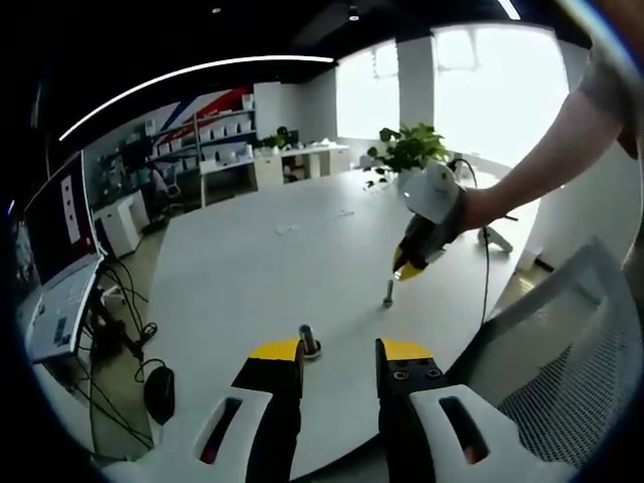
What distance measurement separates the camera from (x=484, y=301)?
1.212 feet

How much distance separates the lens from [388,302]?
15.36 inches

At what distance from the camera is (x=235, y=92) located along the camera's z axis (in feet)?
13.862

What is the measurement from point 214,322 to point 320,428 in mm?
285

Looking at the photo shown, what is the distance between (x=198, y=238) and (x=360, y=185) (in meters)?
0.836

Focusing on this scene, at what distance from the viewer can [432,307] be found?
0.377 m

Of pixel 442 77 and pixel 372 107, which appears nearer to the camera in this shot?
pixel 442 77

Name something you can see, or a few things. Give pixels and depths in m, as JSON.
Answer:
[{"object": "slim stud", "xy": [388, 294], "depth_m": 0.386}, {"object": "thicker bolt", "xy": [308, 342], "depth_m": 0.285}]

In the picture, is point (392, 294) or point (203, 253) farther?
point (203, 253)

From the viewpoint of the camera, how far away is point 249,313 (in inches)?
15.18

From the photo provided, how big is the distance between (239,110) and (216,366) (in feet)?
20.314

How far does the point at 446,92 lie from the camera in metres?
2.055

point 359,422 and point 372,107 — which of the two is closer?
point 359,422

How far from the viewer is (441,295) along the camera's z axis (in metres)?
0.404

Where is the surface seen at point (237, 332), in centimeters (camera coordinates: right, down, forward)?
(-18.3, 16.0, 34.2)

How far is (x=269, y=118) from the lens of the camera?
4.931 m

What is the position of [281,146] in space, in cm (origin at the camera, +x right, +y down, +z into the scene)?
(-101.4, -181.8, 351.5)

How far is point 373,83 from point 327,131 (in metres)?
1.874
